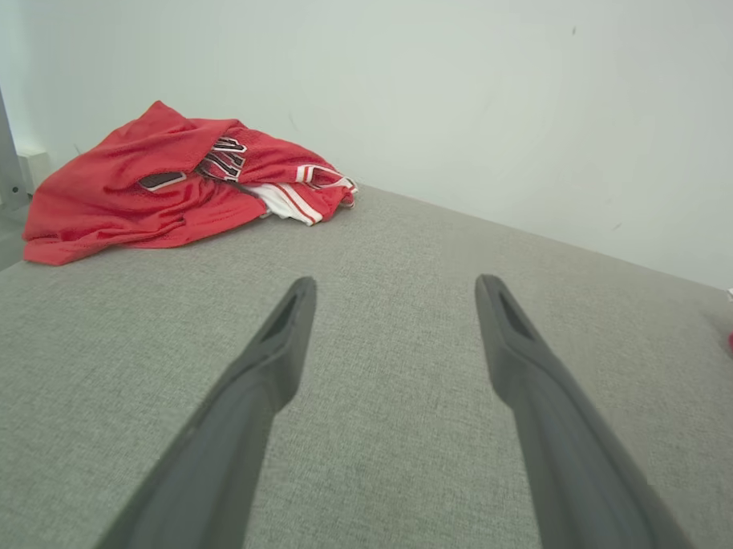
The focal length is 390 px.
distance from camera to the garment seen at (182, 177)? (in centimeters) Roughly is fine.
34 centimeters from the camera.
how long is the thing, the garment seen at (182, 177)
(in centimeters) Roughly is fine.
I'd guess 24 centimeters.
